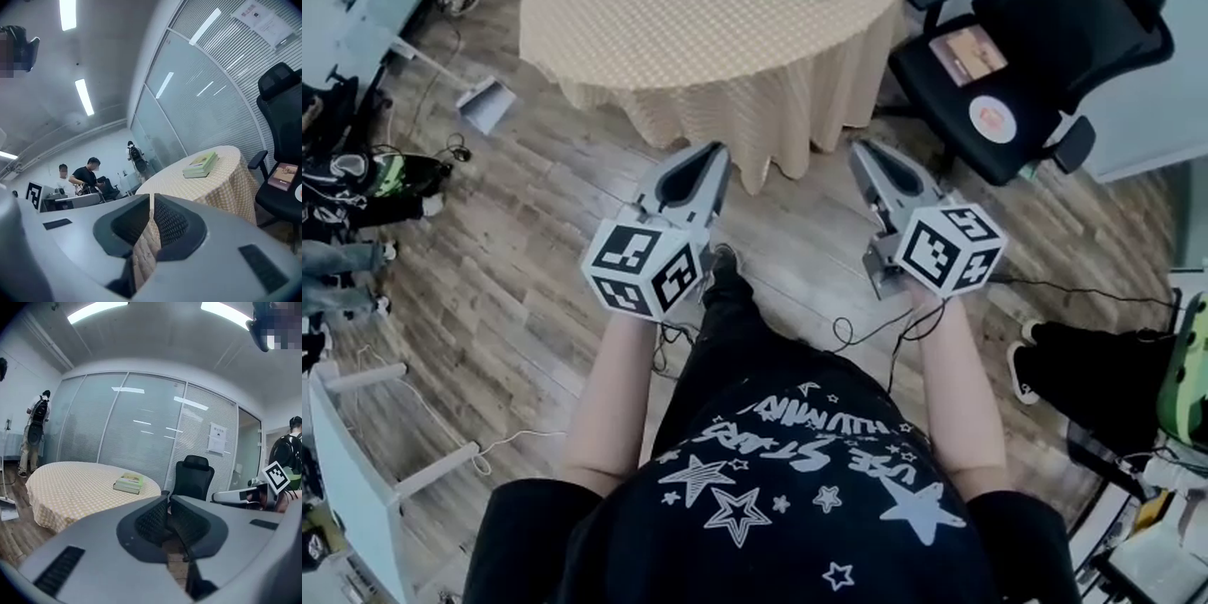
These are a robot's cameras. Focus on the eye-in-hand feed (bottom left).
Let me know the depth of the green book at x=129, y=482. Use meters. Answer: 0.550 m
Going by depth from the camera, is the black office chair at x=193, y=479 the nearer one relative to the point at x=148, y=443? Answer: yes
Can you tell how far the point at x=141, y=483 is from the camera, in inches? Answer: 22.5 in
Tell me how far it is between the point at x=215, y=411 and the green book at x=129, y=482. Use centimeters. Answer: 164.6 cm
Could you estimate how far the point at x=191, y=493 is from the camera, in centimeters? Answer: 98.6 cm
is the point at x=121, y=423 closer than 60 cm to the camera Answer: no
